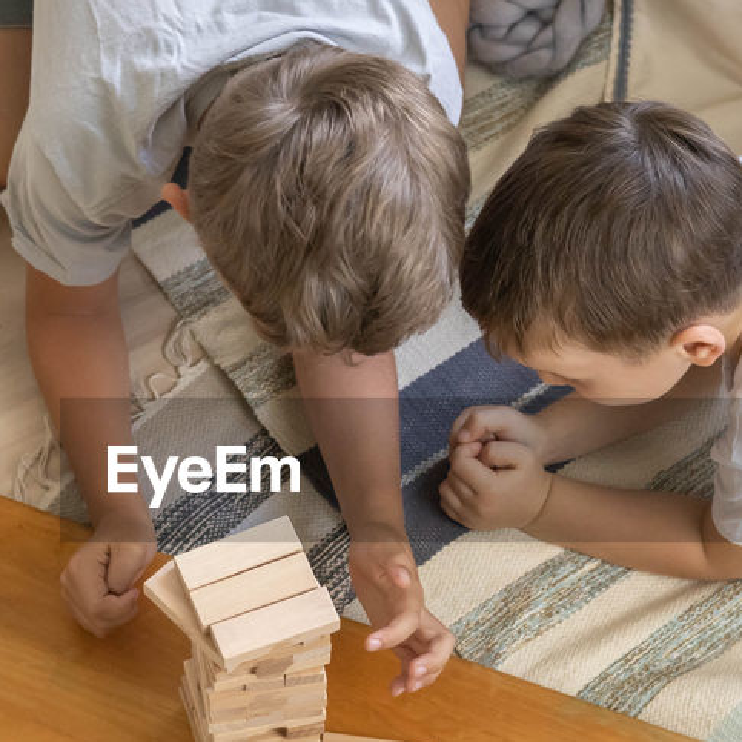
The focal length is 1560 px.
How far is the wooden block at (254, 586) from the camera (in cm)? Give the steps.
Endpoints: (194, 610), (310, 567)
Actual size ~ 6.6 cm
Size in the image = sqrt((310 - 194)**2 + (610 - 567)**2) = 124 px
Depth = focal length * actual size / size in the image = 1560 * 6.6 / 124 = 83.0 cm
